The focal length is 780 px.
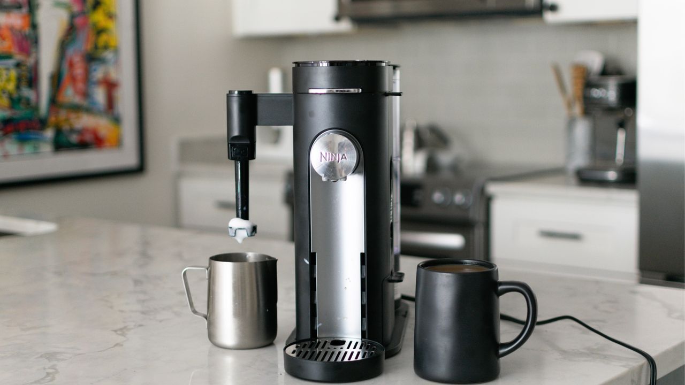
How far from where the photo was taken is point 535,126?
334 centimetres

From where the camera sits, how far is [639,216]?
2.49 metres

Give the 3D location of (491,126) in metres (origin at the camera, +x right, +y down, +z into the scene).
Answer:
(0.66, -0.29, 3.46)

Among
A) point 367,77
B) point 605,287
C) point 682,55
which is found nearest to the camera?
point 367,77

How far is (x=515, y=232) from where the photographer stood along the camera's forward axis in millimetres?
2748

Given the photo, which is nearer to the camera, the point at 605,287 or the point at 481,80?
the point at 605,287

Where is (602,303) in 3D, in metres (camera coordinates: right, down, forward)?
(0.41, 0.18, 1.23)

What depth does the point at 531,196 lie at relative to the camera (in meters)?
2.71

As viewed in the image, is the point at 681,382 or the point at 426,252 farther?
the point at 426,252

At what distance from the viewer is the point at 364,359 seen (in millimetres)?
883

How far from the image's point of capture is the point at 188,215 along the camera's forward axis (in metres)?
3.60

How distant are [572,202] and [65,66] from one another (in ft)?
6.46

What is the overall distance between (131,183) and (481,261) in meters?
2.72

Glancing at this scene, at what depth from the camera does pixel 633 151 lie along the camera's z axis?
10.2 feet

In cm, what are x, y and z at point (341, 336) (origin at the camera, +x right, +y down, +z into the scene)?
(0, 18, 96)

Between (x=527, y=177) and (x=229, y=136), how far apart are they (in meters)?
2.11

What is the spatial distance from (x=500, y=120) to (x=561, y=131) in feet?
0.91

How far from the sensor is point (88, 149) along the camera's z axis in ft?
10.4

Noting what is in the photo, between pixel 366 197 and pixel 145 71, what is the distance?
269 cm

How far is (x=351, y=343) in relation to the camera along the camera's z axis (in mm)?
952

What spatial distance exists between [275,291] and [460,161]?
2.38m

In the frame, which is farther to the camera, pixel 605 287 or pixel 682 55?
pixel 682 55

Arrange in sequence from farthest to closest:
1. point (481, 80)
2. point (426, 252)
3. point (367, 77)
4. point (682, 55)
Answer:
point (481, 80)
point (426, 252)
point (682, 55)
point (367, 77)
